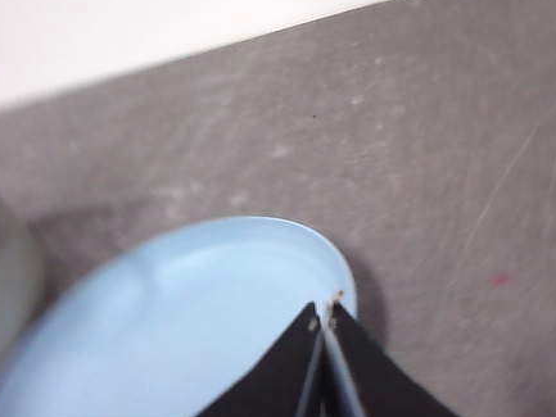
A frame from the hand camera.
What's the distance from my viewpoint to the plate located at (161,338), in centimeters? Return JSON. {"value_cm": 33.9}
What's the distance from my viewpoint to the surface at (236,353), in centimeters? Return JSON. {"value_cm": 30.6}
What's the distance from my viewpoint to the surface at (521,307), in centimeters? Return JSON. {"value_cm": 26.3}
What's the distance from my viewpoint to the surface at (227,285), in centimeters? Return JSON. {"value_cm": 35.3}
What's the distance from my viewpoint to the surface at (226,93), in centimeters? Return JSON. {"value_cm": 63.3}
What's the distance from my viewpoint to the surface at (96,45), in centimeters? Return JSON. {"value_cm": 83.2}
